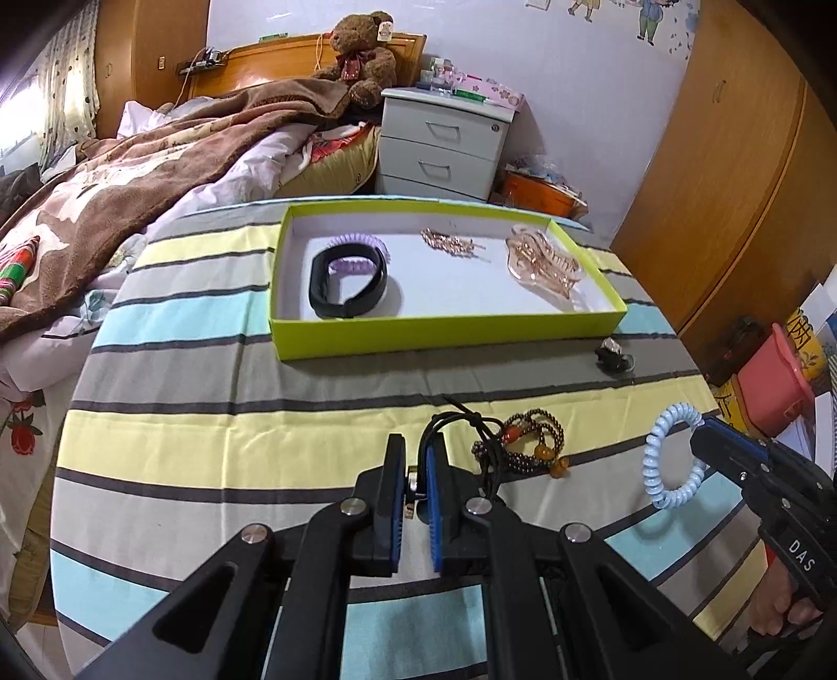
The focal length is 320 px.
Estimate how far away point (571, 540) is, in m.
0.061
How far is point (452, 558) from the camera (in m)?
0.065
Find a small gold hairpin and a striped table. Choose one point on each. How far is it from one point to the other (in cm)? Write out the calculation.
Small gold hairpin: pixel (449, 241), depth ≈ 28.8 cm
Striped table: pixel (208, 444), depth ≈ 14.6 cm
Offset in the image plane ≈ 21.5 cm
Depth offset = 28.8 − 14.6 = 14.2 cm
Straight-line distance = √(offset in the image plane² + depth offset²) = √(21.5² + 14.2²) = 25.8 cm
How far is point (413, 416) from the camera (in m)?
0.180
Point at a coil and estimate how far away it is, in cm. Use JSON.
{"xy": [674, 455], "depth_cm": 18.6}
